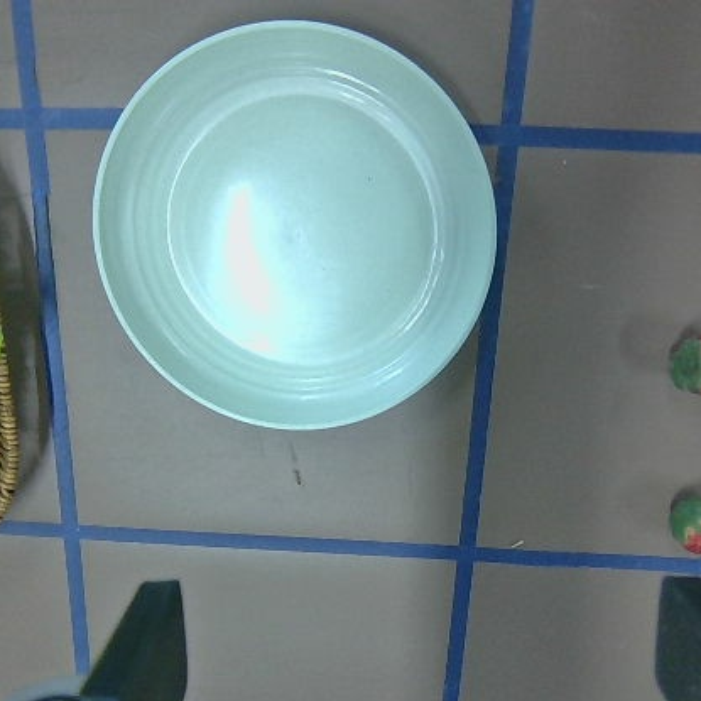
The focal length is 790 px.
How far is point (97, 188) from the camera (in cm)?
37.8
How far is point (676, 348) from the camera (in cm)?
42.1
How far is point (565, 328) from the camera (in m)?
0.42
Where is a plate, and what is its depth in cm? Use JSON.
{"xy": [294, 210], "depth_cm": 39.7}
